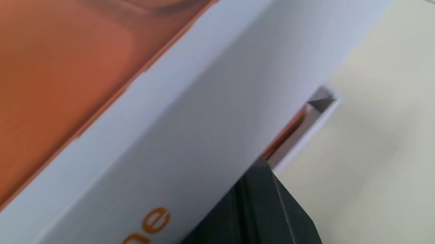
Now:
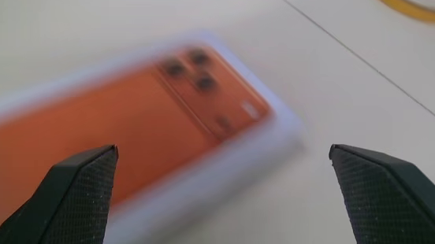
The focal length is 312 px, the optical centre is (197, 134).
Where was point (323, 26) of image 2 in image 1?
out of view
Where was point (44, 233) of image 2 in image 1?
on the gripper
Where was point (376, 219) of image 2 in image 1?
on the gripper
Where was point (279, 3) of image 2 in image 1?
out of view
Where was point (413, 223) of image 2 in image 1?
on the gripper
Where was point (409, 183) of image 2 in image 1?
on the gripper
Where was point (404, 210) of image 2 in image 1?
on the gripper
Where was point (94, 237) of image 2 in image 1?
on the gripper
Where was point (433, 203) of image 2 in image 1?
on the gripper
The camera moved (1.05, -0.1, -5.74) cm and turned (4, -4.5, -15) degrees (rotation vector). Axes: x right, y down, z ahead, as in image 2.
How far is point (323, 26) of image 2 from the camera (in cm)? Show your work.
Same point in image 1: out of view, so can't triangulate
Depth ≈ 30.1 cm
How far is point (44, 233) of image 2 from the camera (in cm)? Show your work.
Same point in image 1: it moves with the camera, so can't triangulate
Depth ≈ 5.8 cm
